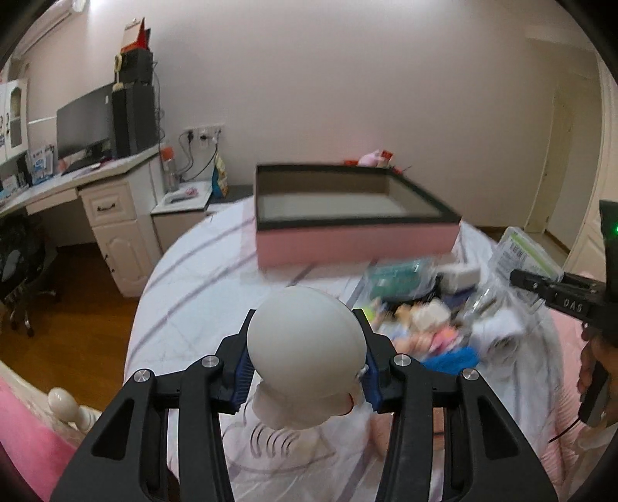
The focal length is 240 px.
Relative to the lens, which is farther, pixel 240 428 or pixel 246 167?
pixel 246 167

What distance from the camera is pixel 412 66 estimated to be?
1090 millimetres

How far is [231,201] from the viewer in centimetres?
117.7

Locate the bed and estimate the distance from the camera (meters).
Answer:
(193, 301), 0.206 meters

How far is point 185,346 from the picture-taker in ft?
0.54

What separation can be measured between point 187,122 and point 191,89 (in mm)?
207

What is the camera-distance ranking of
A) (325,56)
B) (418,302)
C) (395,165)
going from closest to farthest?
(418,302) < (325,56) < (395,165)

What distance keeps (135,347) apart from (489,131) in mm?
2484

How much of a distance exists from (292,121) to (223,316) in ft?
4.37

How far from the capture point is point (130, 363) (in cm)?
14.2

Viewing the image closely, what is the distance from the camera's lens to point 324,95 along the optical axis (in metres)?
1.17

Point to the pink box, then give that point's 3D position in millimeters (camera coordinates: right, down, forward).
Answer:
(355, 232), at (59, -24, 260)

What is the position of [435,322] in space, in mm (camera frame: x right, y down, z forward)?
(114, 58, 176)

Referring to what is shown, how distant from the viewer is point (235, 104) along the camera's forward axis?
1113mm

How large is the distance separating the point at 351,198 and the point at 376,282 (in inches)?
10.11

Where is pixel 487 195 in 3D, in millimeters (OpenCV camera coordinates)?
(1827, -583, 1790)

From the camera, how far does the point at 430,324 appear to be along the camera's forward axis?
175 millimetres

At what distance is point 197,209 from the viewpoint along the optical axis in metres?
1.04

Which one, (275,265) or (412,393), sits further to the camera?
(275,265)
